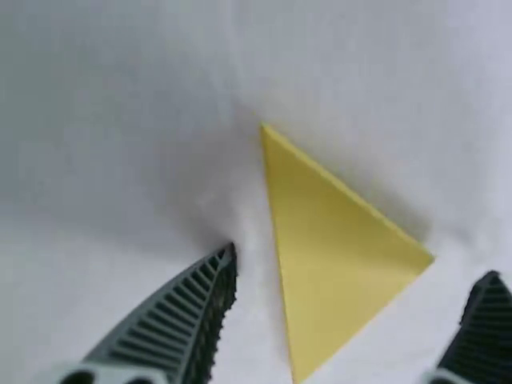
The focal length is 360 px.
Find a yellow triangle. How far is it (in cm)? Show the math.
Pixel: (336, 249)
Edges: (277, 254), (411, 237)
Span in the image = sqrt((411 - 277)**2 + (254 - 237)**2) = 135 px
Physical span ~ 4.5 cm
Distance from the camera = focal length * physical span / span in the image = 360 * 4.5 / 135 = 12.0 cm
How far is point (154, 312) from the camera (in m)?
0.089
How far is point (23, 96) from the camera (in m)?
0.099
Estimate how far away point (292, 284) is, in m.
0.125
